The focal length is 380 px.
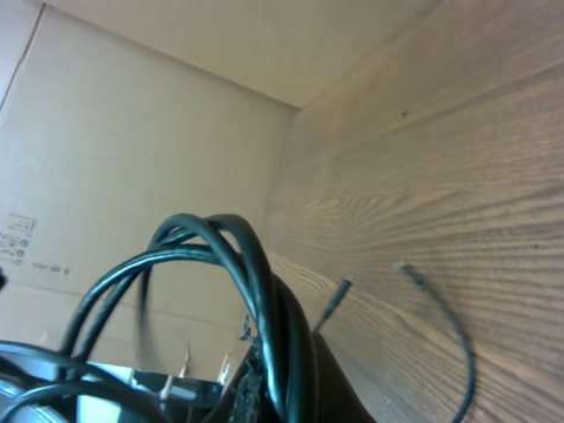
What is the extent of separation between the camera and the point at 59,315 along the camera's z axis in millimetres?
916

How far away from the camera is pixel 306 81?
0.831 meters

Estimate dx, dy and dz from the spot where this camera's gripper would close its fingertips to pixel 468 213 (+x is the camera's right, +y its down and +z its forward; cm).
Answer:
(15.5, -3.3, 22.4)

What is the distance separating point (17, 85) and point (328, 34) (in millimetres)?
750

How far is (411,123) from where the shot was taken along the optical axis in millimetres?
447

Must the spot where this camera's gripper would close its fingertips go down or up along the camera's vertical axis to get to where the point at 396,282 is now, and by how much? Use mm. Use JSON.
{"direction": "down", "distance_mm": 40}

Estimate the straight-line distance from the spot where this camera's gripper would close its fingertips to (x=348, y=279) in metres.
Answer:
0.414

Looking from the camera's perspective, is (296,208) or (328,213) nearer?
(328,213)

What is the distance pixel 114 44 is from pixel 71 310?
657mm

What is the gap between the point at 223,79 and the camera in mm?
1027

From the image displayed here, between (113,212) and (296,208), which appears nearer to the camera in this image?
(296,208)

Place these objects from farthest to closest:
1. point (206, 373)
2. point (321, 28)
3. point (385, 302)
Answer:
1. point (206, 373)
2. point (321, 28)
3. point (385, 302)

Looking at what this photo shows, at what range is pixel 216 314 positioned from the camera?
102.2 centimetres

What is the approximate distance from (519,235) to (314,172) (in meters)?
0.508

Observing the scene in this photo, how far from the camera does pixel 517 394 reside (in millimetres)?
235

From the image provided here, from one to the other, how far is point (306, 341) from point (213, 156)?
0.979m

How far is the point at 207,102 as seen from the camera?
40.07 inches

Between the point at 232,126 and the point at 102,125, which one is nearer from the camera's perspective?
the point at 102,125

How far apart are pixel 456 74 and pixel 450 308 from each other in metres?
0.239

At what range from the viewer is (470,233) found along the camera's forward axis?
0.309 meters

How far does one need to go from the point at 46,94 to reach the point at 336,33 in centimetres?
71.7

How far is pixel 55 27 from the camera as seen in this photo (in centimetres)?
93.2

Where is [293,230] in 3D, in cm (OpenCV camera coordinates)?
(2.4, 4.0, 78.6)

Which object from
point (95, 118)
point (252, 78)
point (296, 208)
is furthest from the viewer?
point (95, 118)

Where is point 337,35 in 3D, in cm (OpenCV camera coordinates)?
(9.2, -28.9, 62.0)

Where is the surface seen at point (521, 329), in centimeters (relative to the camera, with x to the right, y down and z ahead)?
(15.9, 7.8, 24.4)

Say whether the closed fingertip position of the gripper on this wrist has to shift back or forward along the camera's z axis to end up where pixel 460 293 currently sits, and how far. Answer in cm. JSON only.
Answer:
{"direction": "forward", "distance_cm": 20.9}
